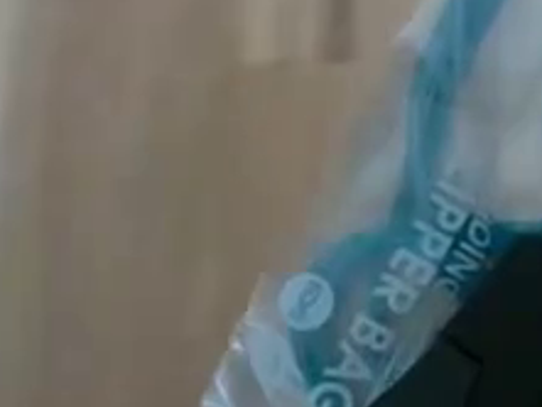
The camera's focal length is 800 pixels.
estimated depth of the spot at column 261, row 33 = 12 centimetres
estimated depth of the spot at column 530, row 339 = 7 centimetres
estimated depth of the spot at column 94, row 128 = 12 centimetres
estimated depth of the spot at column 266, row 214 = 11 centimetres
